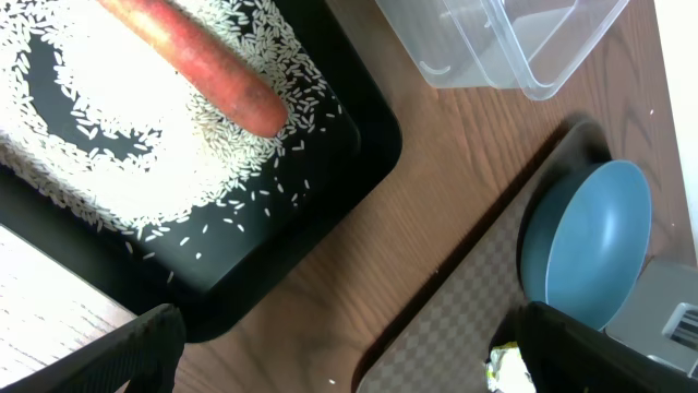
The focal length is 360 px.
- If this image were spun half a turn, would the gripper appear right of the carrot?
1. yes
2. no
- 2. no
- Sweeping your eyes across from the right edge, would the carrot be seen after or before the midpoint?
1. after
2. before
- 1. after
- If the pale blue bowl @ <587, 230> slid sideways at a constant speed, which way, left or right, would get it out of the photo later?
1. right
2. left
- 2. left
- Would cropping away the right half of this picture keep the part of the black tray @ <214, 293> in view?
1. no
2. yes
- 2. yes
